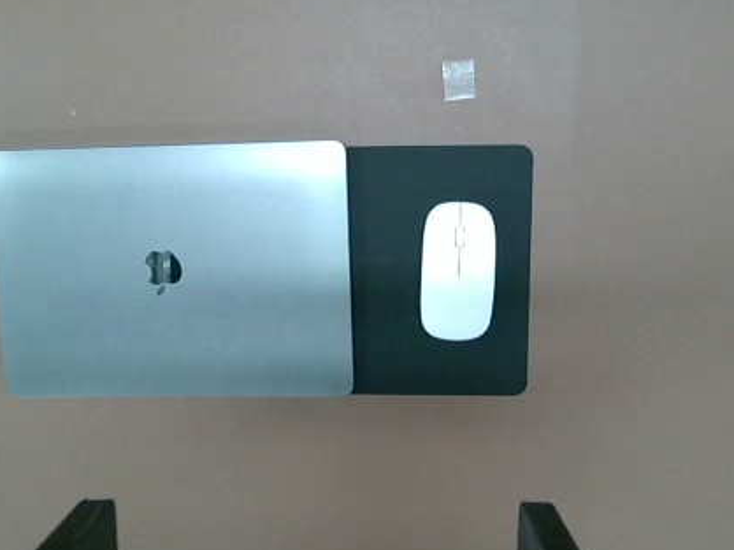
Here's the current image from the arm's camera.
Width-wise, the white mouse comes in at 5.8 centimeters.
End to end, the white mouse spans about 11.3 centimeters.
